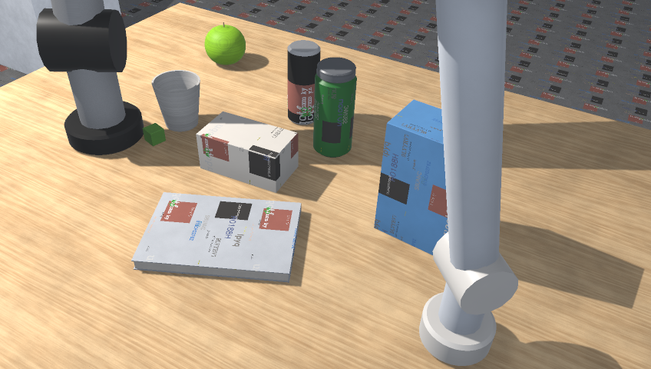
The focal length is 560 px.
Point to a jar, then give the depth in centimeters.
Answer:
(334,106), 82.9 centimeters

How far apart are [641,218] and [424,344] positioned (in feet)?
1.348

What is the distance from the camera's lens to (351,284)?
68.9 centimetres

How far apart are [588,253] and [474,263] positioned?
0.307 m

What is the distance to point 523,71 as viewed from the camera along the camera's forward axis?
2745 millimetres

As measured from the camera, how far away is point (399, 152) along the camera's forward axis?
0.676 metres

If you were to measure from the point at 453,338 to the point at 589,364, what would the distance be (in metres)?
0.159

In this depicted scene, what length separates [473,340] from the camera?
23.20 inches

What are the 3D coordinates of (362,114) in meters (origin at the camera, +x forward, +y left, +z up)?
(1.000, -0.066, 0.124)

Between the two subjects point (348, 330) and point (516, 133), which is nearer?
point (348, 330)

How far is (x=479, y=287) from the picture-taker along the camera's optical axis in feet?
1.736

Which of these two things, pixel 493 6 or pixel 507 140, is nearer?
pixel 493 6

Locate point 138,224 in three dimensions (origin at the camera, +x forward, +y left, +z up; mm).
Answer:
(759, 252, -53)

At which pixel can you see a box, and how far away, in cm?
[248, 151], 79.5 cm

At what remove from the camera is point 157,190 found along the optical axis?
2.676 ft

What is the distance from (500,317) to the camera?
25.94 inches

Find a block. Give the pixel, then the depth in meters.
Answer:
(153, 134), 0.889 meters

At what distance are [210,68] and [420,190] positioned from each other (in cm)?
59.6

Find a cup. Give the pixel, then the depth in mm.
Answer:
(178, 103), 893 mm

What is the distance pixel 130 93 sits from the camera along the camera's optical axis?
1026 mm

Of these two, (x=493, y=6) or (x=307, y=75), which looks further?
(x=307, y=75)
